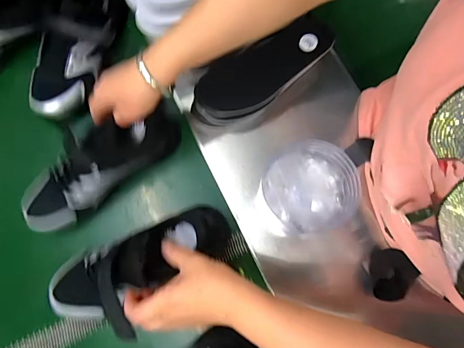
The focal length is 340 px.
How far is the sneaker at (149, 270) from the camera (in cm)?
40.5
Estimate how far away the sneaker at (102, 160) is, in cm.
44.2
